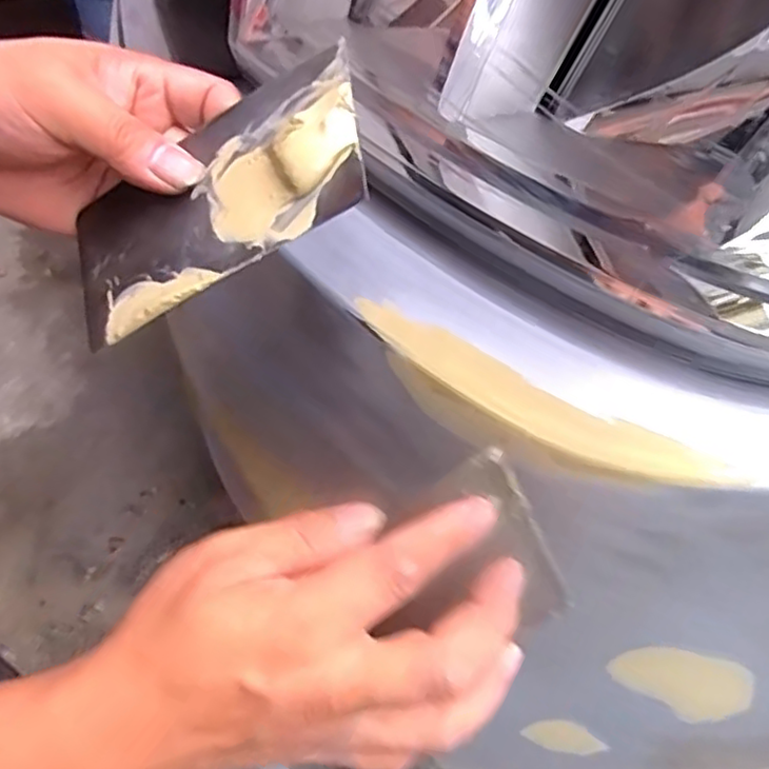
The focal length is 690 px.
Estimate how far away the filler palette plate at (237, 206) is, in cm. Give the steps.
Edges: (342, 41), (94, 351)
Physical size ≈ 15.3 cm
Apparent size = √((342 − 94)² + (351 − 41)²) = 397 px
Distance = focal length × physical size ÷ apparent size = 690 × 15.3 ÷ 397 = 26.6 cm
